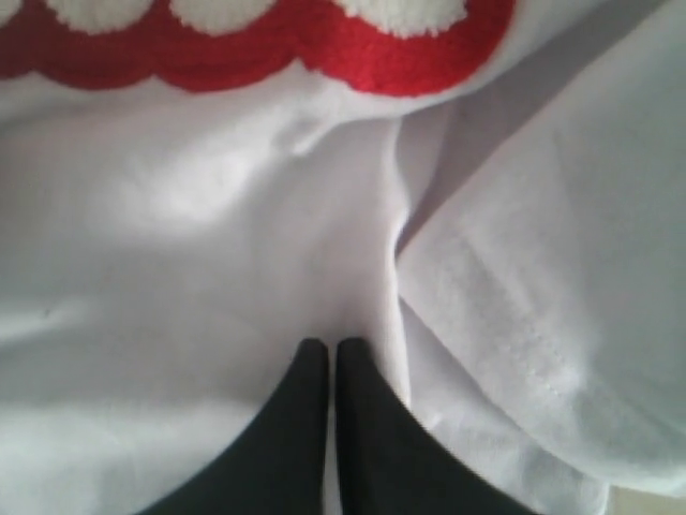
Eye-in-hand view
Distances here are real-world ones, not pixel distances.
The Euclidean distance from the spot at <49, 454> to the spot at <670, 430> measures 14.3 centimeters.
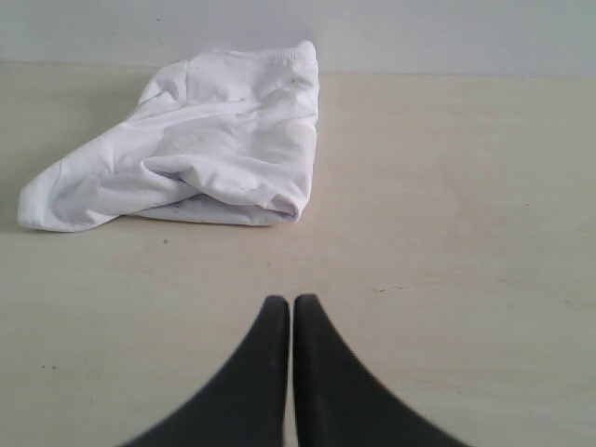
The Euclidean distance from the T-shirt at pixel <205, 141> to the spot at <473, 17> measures 37.4 centimeters.
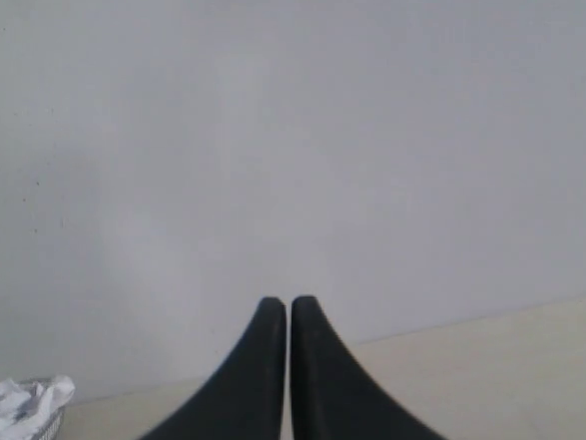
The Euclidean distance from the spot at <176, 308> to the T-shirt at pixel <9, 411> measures 22.4 centimeters.
